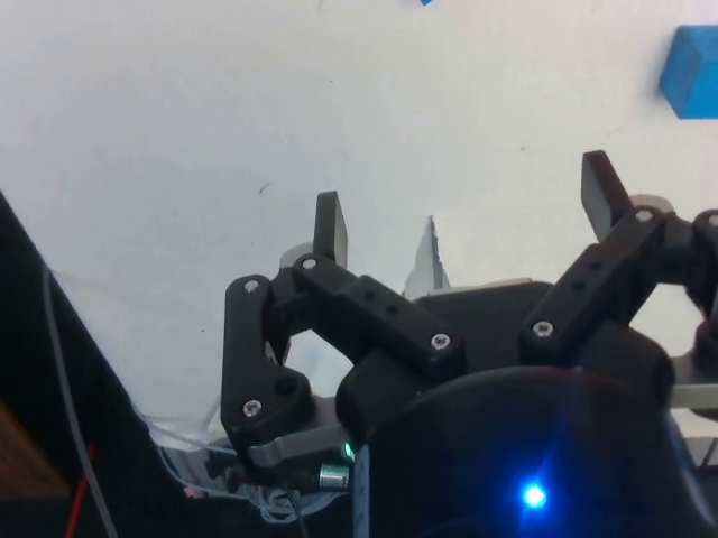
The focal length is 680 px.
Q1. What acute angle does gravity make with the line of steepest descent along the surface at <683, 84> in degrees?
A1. 2 degrees.

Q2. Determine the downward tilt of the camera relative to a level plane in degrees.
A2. 45 degrees.

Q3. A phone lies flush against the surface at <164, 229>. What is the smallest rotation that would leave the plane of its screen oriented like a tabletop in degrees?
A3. 0 degrees.

